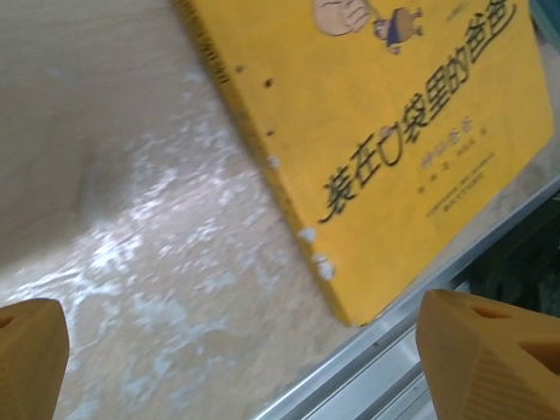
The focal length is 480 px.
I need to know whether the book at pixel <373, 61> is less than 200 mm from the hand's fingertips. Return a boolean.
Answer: true
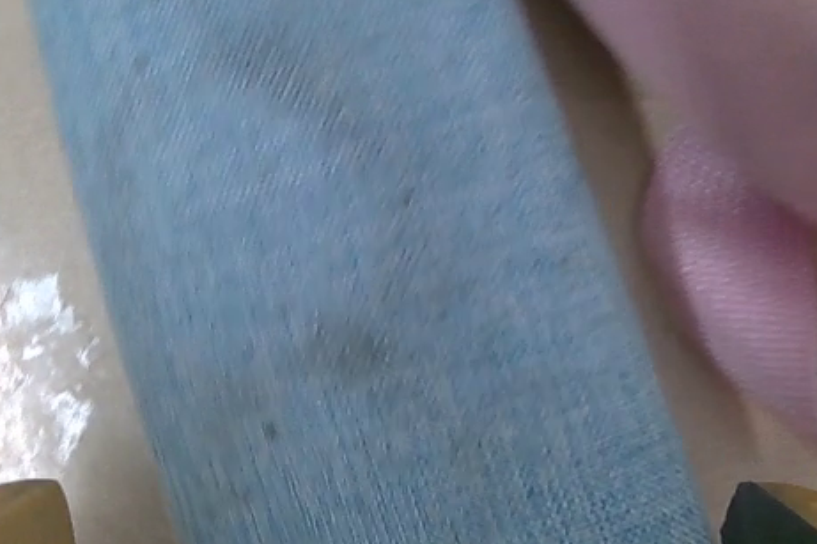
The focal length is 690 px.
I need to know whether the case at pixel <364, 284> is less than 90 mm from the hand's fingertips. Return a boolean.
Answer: true
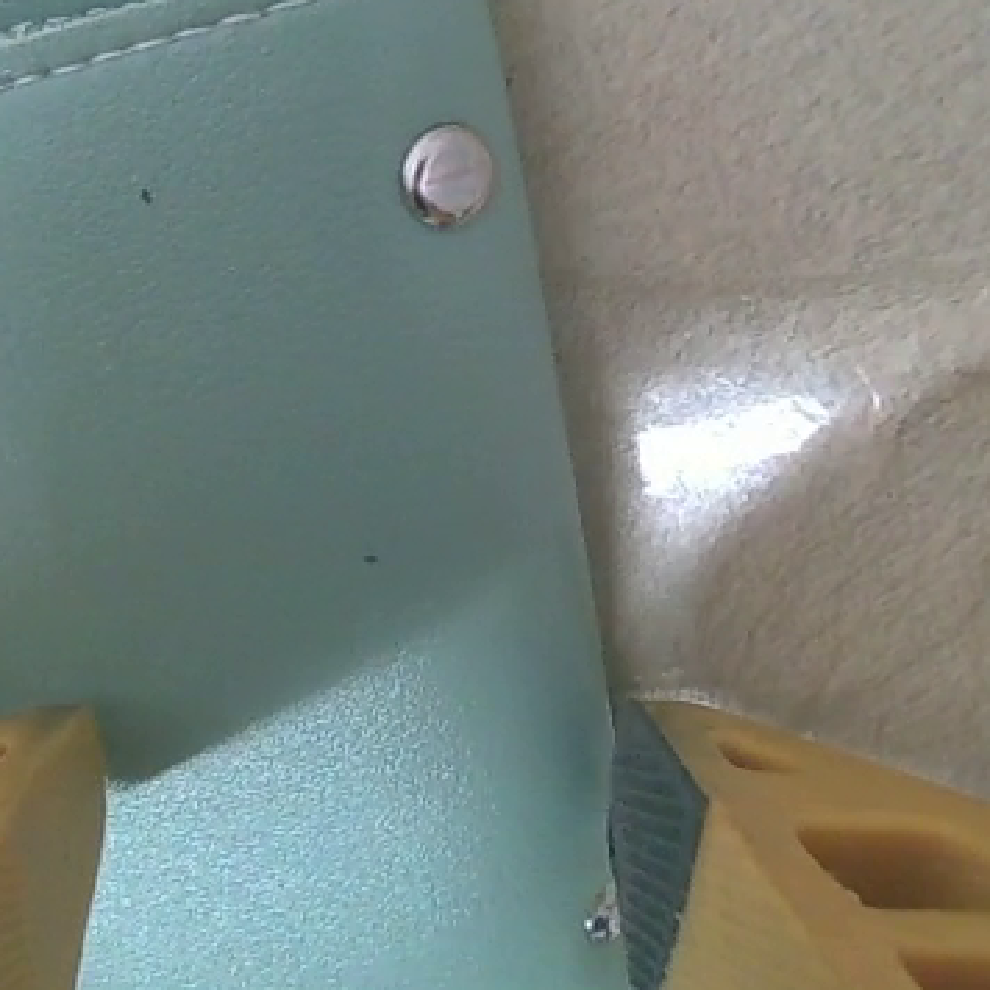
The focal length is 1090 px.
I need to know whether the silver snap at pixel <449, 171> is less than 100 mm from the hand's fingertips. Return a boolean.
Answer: true
